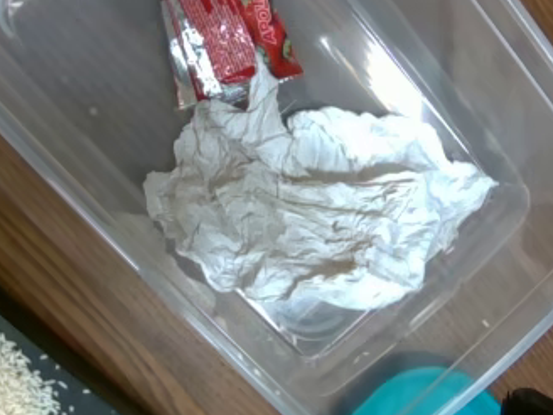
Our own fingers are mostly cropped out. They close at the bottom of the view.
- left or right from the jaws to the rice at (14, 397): Left.
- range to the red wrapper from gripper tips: 9 inches.
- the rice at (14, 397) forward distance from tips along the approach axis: 7 inches.
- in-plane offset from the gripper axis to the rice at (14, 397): Left by 5 inches and down by 6 inches.
